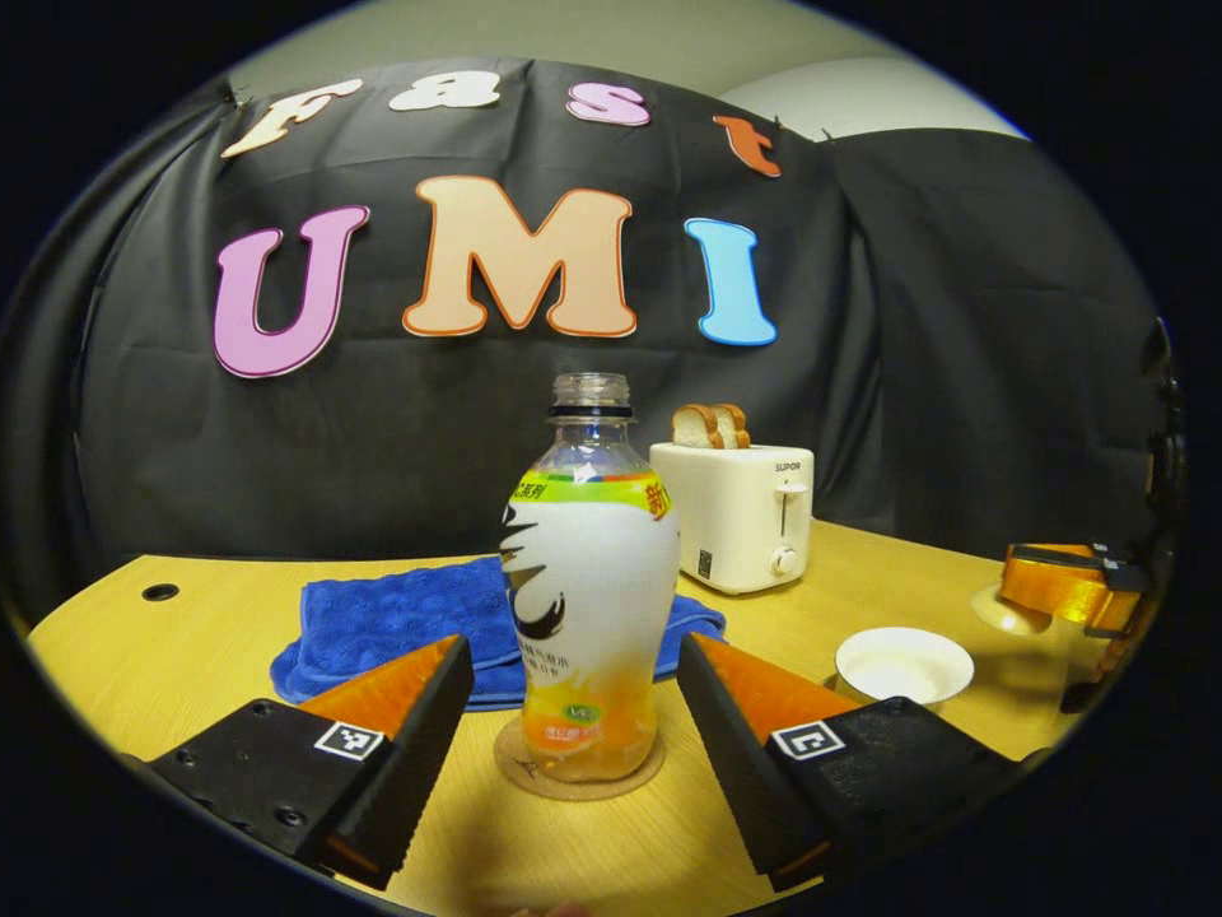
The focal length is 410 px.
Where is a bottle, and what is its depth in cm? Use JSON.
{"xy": [593, 524], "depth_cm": 11.8}
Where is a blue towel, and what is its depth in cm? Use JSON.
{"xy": [372, 619], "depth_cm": 26.3}
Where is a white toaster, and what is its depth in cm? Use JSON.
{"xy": [740, 488], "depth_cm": 38.8}
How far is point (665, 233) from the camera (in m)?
0.670
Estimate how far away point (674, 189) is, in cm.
66.6
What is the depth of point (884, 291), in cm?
87.6
